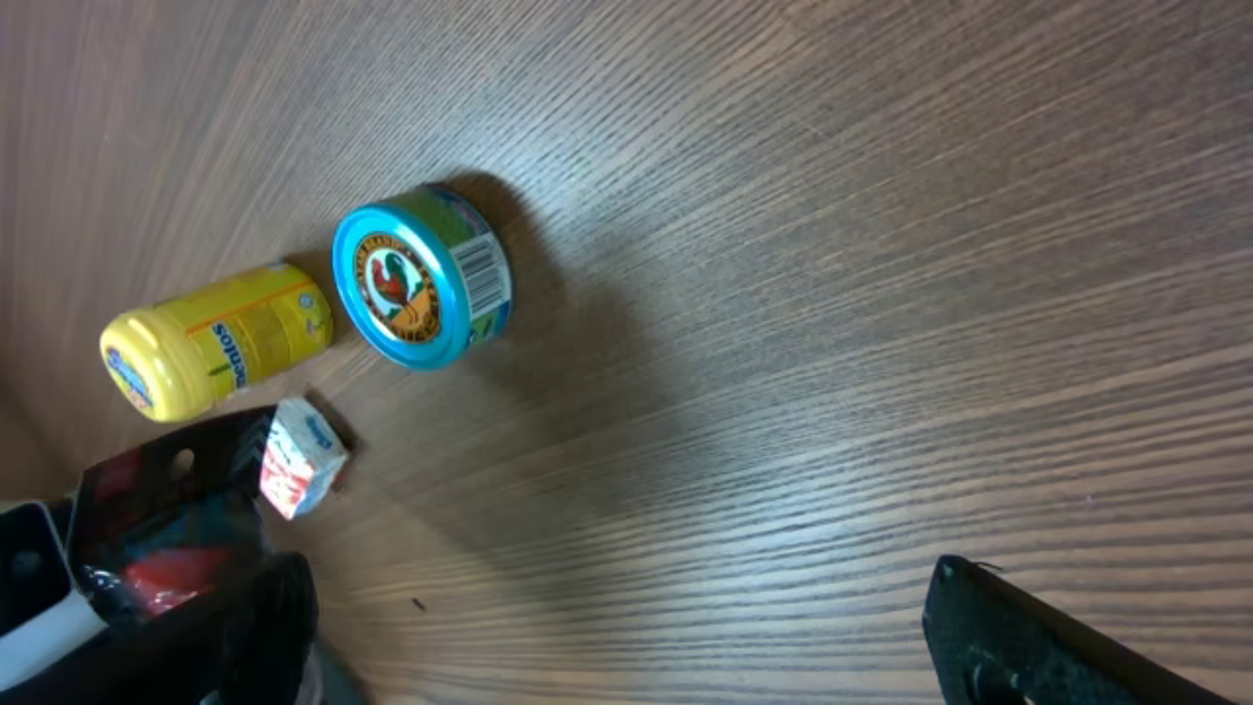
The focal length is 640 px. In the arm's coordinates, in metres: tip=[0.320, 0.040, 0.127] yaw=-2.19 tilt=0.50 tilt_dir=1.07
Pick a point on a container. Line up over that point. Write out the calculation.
Container: at (423, 282)
Going straight down, the gripper lands at: (829, 282)
Error right in the picture ≈ -0.148 m
Error up in the picture ≈ -0.018 m
Picture right, in the arm's axes = (cos(yaw), sin(yaw)) = (cos(-2.19), sin(-2.19)) = (-0.580, -0.814)
Picture up, in the arm's axes = (-sin(yaw), cos(yaw)) = (0.814, -0.580)
Move = error right × picture right + error up × picture up = -0.148 × (-0.580, -0.814) + (-0.018) × (0.814, -0.580) = (0.071, 0.131) m
New position = tip + move = (0.320, 0.040) + (0.071, 0.131) = (0.391, 0.171) m
Length of the move = √(0.071² + 0.131²) = 0.149 m
Already lined up (within 0.02 m)? 0.149 ≥ 0.02, so no
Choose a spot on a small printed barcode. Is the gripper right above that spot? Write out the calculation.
Small printed barcode: at (476, 253)
Going straight down, the gripper lands at: (829, 282)
Error right in the picture ≈ -0.132 m
Error up in the picture ≈ -0.008 m (measured parallel to the ground, though from here the point appears above the landing spot)
Picture right, in the arm's axes = (cos(yaw), sin(yaw)) = (cos(-2.19), sin(-2.19)) = (-0.580, -0.814)
Picture up, in the arm's axes = (-sin(yaw), cos(yaw)) = (0.814, -0.580)
Move = error right × picture right + error up × picture up = -0.132 × (-0.580, -0.814) + (-0.008) × (0.814, -0.580) = (0.070, 0.112) m
New position = tip + move = (0.320, 0.040) + (0.070, 0.112) = (0.390, 0.152) m
Length of the move = √(0.070² + 0.112²) = 0.132 m
Lined up (within 0.02 m)? 0.132 ≥ 0.02, so no
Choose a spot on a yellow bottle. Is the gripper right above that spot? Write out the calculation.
Yellow bottle: at (198, 345)
Going straight down, the gripper lands at: (829, 282)
Error right in the picture ≈ -0.257 m
Error up in the picture ≈ -0.056 m
Picture right, in the arm's axes = (cos(yaw), sin(yaw)) = (cos(-2.19), sin(-2.19)) = (-0.580, -0.814)
Picture up, in the arm's axes = (-sin(yaw), cos(yaw)) = (0.814, -0.580)
Move = error right × picture right + error up × picture up = -0.257 × (-0.580, -0.814) + (-0.056) × (0.814, -0.580) = (0.103, 0.242) m
New position = tip + move = (0.320, 0.040) + (0.103, 0.242) = (0.423, 0.282) m
Length of the move = √(0.103² + 0.242²) = 0.263 m
Lined up (within 0.02 m)? 0.263 ≥ 0.02, so no
